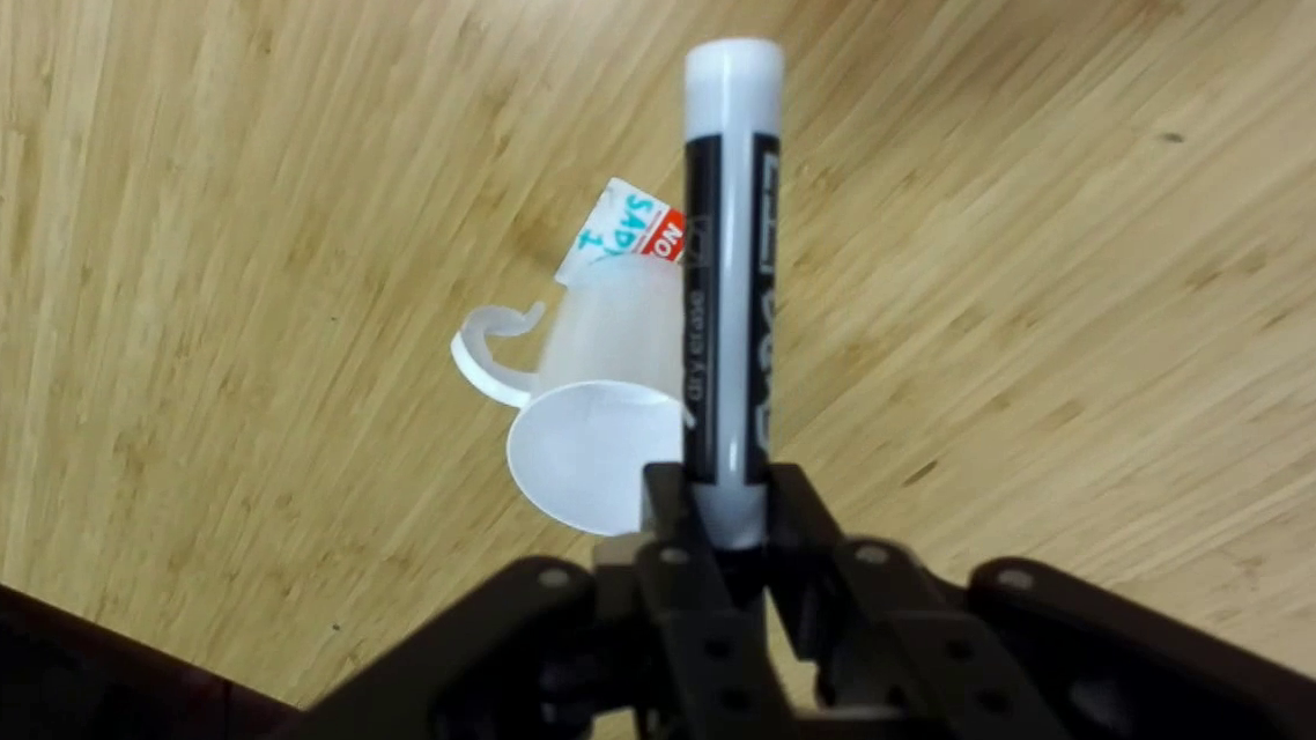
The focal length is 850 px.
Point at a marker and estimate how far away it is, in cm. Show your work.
Pixel: (732, 67)
Edges: (685, 293), (774, 295)
Size in pixels = sqrt((774 - 685)^2 + (295 - 293)^2) = 89 px
True size ≈ 1.6 cm
Distance = focal length * true size / size in pixels = 850 * 1.6 / 89 = 15.3 cm
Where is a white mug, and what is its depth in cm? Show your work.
Pixel: (599, 423)
Edges: (566, 286), (566, 524)
Size in pixels = 524 - 286 = 238 px
True size ≈ 9.2 cm
Distance = focal length * true size / size in pixels = 850 * 9.2 / 238 = 32.9 cm
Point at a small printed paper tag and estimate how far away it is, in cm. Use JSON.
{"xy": [635, 227], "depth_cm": 31.3}
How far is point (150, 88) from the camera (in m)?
0.30
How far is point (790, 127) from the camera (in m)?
0.28
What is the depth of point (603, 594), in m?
0.13
